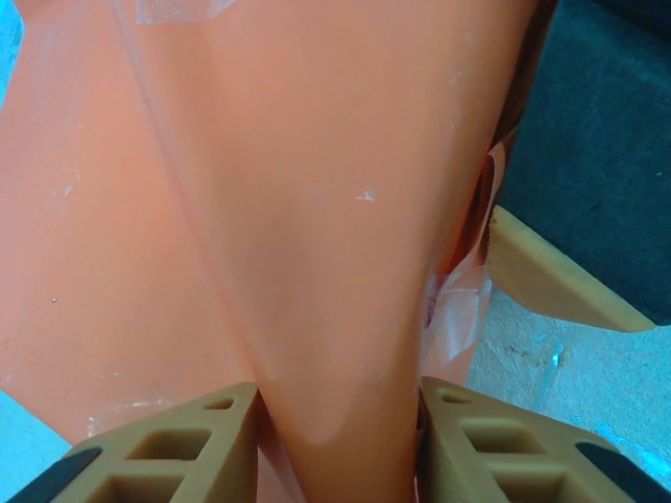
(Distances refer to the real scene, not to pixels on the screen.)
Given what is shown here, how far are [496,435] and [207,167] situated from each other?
0.260ft

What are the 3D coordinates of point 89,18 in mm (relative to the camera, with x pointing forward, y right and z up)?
(152, -91, 87)

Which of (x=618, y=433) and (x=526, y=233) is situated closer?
(x=526, y=233)

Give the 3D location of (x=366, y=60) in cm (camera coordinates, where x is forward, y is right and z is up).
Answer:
(7.7, 0.7, 3.5)

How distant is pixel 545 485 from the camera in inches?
2.33

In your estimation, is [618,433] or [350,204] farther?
[618,433]

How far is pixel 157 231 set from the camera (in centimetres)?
11.4

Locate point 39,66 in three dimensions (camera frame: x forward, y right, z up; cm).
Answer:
(16.4, -11.8, 7.4)

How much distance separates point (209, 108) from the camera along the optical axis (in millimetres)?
95

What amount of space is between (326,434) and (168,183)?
0.08 m

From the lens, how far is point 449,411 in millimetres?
74

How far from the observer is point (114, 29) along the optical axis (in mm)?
143

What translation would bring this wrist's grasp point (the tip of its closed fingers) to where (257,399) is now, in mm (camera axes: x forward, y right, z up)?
(-10, -16, 3)

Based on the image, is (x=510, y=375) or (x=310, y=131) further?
(x=510, y=375)

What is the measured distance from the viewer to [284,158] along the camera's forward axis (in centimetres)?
8.1

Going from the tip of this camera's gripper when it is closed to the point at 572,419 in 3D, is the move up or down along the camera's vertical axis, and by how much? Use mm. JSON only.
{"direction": "down", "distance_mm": 18}

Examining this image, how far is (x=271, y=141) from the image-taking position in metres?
0.08

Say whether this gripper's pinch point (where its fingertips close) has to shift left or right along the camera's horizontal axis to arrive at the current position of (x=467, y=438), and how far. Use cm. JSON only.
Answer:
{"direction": "right", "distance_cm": 2.1}

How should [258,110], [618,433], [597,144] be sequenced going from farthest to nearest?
[618,433] > [258,110] > [597,144]

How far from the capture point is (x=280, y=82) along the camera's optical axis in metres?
0.09

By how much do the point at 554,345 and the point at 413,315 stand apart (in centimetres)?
8.5

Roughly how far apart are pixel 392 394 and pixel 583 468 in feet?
0.09

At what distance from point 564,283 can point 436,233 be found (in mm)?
32

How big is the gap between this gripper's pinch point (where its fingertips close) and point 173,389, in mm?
42

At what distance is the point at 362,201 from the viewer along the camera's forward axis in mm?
72

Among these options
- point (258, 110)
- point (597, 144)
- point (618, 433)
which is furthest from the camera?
point (618, 433)

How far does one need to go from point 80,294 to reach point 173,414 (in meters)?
0.07
